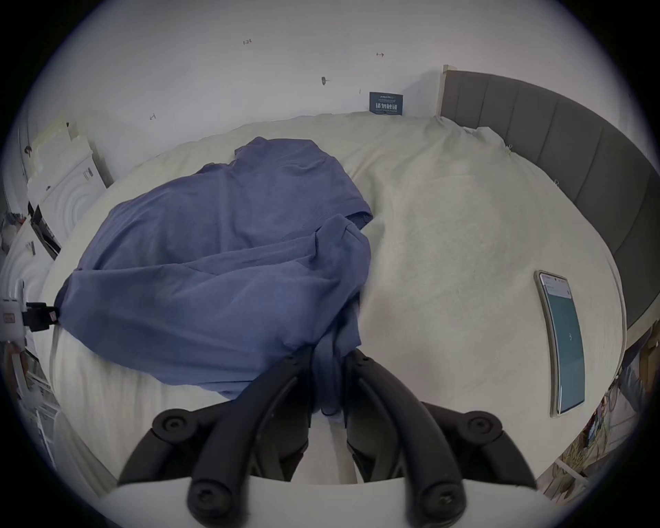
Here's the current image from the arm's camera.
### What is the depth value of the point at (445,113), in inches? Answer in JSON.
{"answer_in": 24.6}

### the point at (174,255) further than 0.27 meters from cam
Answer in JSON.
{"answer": false}

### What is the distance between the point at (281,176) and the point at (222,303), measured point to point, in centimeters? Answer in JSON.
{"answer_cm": 18.5}

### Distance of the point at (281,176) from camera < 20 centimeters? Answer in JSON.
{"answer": false}

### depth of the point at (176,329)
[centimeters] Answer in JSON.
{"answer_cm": 12.6}

